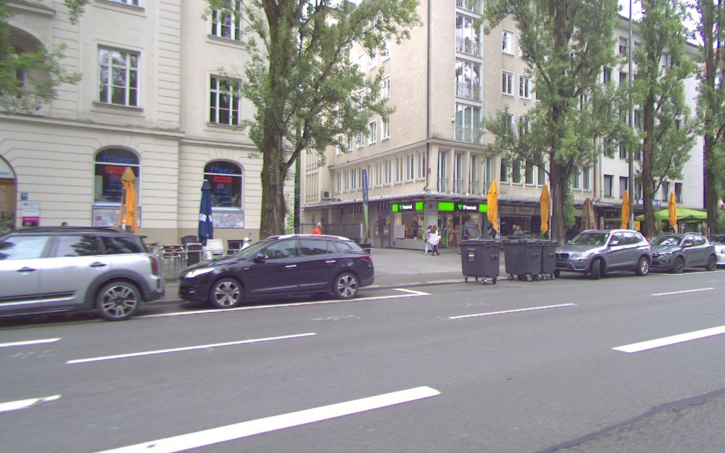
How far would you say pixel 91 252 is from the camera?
816 centimetres

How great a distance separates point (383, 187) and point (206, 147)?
1382 centimetres

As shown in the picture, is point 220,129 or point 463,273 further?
point 220,129

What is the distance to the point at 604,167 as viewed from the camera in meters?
35.9

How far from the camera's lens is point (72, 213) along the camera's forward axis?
722 inches

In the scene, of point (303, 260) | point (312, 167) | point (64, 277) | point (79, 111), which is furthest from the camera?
point (312, 167)

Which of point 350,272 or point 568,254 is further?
point 568,254

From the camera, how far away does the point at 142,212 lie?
19.5 m

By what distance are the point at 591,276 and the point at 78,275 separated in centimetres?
1420

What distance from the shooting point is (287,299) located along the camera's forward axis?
10.1m

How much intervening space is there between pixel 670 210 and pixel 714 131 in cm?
602

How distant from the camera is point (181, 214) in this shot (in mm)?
21538

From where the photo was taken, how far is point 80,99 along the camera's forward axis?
18.4 m

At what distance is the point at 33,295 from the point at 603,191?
3788 cm

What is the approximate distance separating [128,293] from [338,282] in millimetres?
4300

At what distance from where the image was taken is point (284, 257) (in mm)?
9687

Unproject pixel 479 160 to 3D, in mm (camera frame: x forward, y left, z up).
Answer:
(29673, -7687, 4156)

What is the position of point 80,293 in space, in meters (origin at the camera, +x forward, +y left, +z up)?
(8.06, 4.79, -1.09)

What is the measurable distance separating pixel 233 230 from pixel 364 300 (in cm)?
1422

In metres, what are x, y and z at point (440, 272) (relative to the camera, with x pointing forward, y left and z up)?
(15.57, -2.66, -1.49)

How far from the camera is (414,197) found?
29.0m

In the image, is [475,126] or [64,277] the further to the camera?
[475,126]

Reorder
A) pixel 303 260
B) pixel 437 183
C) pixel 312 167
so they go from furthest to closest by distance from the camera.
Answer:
pixel 312 167 → pixel 437 183 → pixel 303 260
